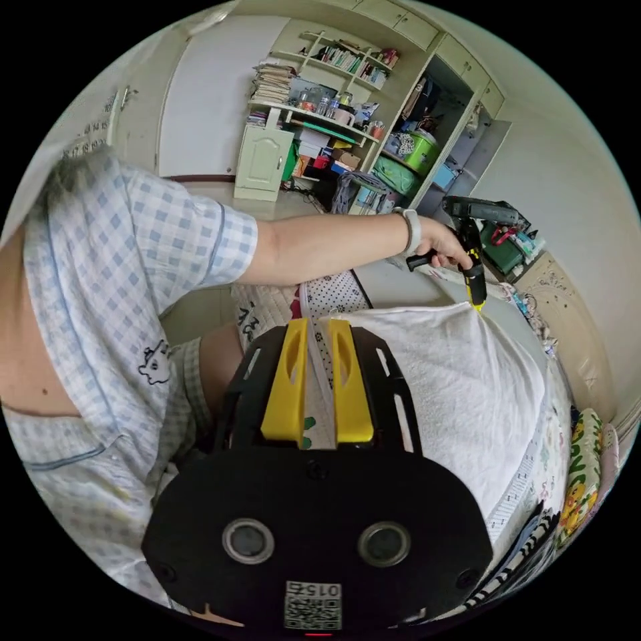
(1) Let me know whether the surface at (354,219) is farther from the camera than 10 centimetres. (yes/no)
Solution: Yes.
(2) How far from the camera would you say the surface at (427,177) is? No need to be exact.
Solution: Roughly 151 centimetres.
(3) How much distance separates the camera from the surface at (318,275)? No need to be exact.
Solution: Roughly 24 centimetres.
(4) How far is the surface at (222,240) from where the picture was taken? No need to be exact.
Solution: Roughly 17 centimetres.
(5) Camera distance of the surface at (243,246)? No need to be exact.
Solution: Roughly 18 centimetres.
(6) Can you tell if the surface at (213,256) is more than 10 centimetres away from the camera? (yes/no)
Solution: Yes.
